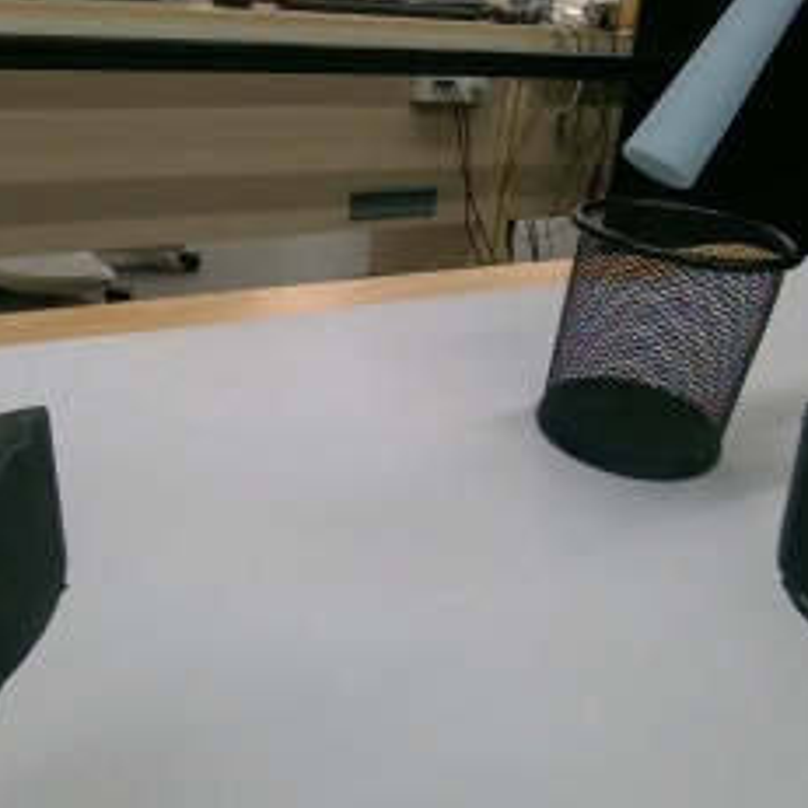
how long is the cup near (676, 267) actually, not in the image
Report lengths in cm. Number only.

12.5

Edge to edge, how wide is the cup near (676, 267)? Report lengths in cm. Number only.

7.5

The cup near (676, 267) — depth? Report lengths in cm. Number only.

28.0

